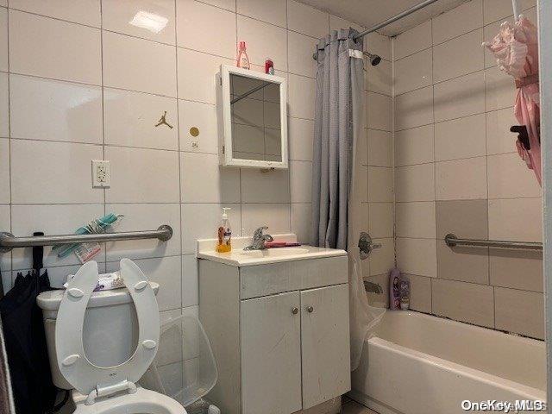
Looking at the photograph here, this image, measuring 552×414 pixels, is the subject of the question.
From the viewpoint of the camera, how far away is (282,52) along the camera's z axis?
2.03 meters

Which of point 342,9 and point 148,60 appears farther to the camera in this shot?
point 342,9

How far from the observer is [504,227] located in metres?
1.95

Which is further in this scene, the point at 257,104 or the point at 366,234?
the point at 366,234

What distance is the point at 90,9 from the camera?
4.87 feet

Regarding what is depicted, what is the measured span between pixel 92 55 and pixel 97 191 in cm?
57

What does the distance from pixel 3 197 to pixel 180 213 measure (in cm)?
67

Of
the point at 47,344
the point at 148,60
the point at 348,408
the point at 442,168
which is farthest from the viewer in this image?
the point at 442,168

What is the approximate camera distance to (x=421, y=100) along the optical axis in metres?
2.37

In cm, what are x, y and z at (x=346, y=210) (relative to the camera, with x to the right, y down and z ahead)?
(37, 2, 186)

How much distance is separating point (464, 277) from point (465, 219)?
347 mm

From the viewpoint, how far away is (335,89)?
1906 mm

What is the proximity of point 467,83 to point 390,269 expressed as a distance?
128 centimetres

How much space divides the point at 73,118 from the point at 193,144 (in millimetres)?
511

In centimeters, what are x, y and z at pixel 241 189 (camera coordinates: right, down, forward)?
(-19, -9, 188)

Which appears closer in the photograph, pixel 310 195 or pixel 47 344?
pixel 47 344

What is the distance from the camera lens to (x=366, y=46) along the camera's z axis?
240 cm

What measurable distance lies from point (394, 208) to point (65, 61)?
2.12 m

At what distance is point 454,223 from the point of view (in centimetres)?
217

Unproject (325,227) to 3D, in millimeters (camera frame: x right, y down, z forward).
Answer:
(270, 110, 1929)

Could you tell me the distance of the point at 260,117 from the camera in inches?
74.3

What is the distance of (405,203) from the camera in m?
2.47

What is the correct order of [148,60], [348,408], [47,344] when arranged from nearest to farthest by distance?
[47,344] < [148,60] < [348,408]
